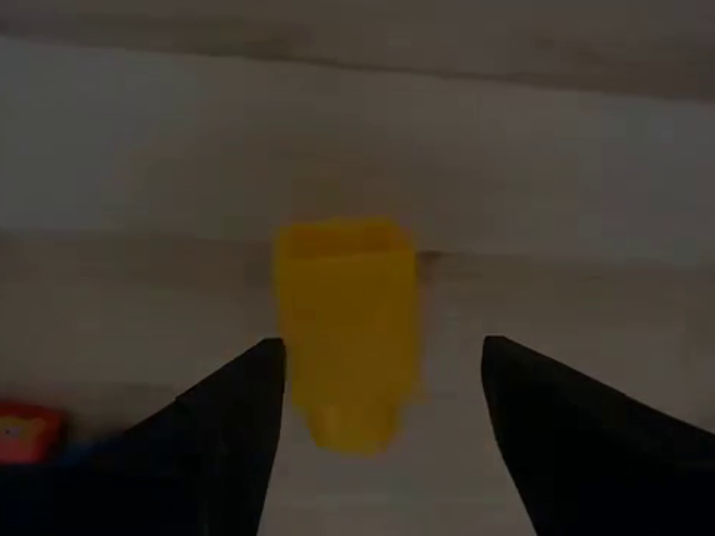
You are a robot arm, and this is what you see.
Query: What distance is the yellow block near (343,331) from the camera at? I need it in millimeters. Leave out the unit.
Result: 114
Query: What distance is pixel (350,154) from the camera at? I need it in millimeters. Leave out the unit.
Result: 132
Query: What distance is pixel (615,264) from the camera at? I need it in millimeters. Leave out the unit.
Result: 152
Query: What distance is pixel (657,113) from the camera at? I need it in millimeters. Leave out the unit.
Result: 136
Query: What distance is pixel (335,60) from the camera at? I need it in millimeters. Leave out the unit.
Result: 123
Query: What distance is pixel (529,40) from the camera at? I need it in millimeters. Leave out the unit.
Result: 126
